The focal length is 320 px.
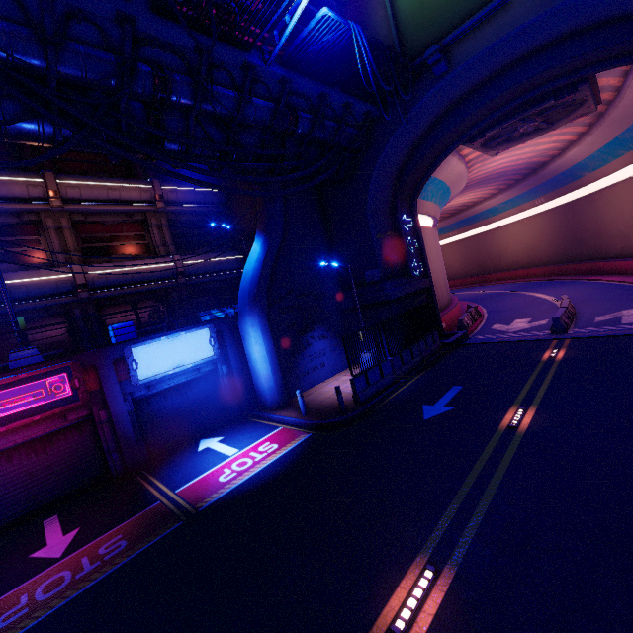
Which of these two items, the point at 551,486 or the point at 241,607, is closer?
the point at 241,607

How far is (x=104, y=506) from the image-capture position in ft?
32.8

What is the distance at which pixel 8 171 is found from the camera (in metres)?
14.6

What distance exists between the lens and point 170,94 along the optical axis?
9.12 metres

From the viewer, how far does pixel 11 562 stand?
8.34m

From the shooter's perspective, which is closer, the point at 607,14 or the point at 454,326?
the point at 607,14

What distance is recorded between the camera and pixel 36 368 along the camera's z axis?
414 inches

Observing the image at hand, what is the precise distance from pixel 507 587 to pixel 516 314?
857 inches

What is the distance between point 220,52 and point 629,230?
1296 inches

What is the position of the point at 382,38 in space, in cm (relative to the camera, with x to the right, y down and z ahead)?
(295, -1247, 1418)

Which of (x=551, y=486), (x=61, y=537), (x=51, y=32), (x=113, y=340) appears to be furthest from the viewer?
(x=113, y=340)

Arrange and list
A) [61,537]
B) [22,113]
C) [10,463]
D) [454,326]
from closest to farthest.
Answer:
[22,113], [61,537], [10,463], [454,326]

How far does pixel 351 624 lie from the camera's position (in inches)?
186

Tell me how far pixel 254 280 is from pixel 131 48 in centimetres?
865

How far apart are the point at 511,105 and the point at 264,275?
1445 cm

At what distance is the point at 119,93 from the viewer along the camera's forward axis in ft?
25.3

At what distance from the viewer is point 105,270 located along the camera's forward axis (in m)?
16.7

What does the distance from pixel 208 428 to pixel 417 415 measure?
960 centimetres

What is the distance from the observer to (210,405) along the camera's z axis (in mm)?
15281

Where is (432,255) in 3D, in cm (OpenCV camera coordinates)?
(863, -452, 2352)

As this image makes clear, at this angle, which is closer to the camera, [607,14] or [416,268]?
[607,14]

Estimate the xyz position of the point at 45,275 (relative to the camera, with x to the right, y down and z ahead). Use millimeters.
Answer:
(-12834, -1947, 15016)

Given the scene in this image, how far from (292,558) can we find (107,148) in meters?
10.8
